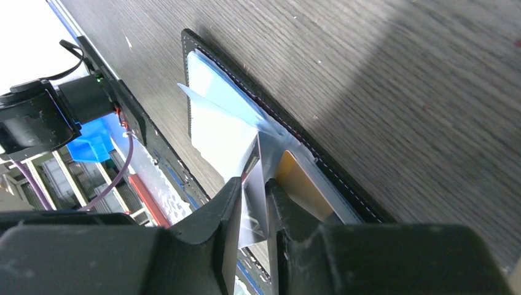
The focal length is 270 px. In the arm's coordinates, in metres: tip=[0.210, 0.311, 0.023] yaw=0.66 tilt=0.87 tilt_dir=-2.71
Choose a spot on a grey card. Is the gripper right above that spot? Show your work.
Grey card: pixel (257, 195)
Going straight down, the gripper lands at: (272, 170)
Error right in the image ~ 0.010 m (measured in the arm's xy plane; from this camera angle, the point appears left of the landing spot)
Error up in the image ~ 0.001 m
Image right, in the arm's axes = (cos(yaw), sin(yaw)) = (cos(0.66), sin(0.66)) = (0.790, 0.613)
Image up, in the arm's axes = (-sin(yaw), cos(yaw)) = (-0.613, 0.790)
Move = error right * image right + error up * image up = 0.010 * (0.790, 0.613) + 0.001 * (-0.613, 0.790) = (0.007, 0.007) m
Goal = tip + move = (0.210, 0.311) + (0.007, 0.007) = (0.217, 0.318) m
Distance to move = sqrt(0.007**2 + 0.007**2) = 0.010 m
Lined up (within 0.02 m)? 0.010 < 0.02, so yes
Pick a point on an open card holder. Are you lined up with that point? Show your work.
Open card holder: pixel (298, 134)
Going straight down, the gripper lands at: (272, 170)
Error right in the image ~ 0.019 m
Error up in the image ~ 0.037 m
Image right, in the arm's axes = (cos(yaw), sin(yaw)) = (cos(0.66), sin(0.66)) = (0.790, 0.613)
Image up, in the arm's axes = (-sin(yaw), cos(yaw)) = (-0.613, 0.790)
Move = error right * image right + error up * image up = 0.019 * (0.790, 0.613) + 0.037 * (-0.613, 0.790) = (-0.008, 0.041) m
Goal = tip + move = (0.210, 0.311) + (-0.008, 0.041) = (0.202, 0.352) m
Distance to move = sqrt((-0.008)**2 + 0.041**2) = 0.042 m
Lined up (within 0.02 m)? 0.042 >= 0.02, so no
